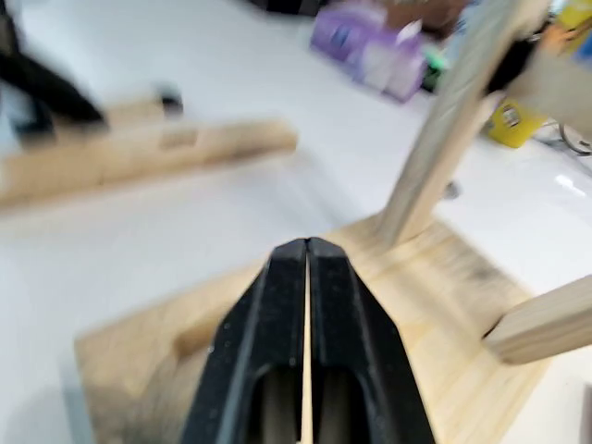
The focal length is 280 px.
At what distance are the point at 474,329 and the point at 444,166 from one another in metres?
0.10

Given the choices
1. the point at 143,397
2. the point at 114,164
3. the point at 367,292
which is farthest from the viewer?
the point at 114,164

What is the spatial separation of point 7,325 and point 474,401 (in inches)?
8.80

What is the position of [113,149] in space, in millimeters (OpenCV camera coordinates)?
(-137, -64, 207)

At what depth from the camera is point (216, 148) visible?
239mm

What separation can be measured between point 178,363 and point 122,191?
138 millimetres

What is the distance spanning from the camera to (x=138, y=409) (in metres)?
0.11

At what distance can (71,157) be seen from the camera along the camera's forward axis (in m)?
0.19

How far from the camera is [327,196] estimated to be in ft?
0.81

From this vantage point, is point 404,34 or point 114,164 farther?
point 404,34

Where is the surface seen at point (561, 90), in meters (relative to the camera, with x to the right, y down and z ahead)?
(0.119, -0.067, 0.125)

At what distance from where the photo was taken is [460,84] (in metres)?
0.14

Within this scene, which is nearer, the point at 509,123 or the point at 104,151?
the point at 104,151

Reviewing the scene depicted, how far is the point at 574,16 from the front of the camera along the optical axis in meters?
0.33

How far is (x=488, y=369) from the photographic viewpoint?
0.480 feet

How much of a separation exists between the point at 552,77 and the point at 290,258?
5.88 inches

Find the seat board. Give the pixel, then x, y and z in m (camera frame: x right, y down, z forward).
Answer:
(416, 314), at (0.067, 0.045, 0.159)

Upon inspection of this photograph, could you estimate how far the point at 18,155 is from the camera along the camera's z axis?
18.3 centimetres

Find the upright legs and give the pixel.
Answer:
[452, 121]
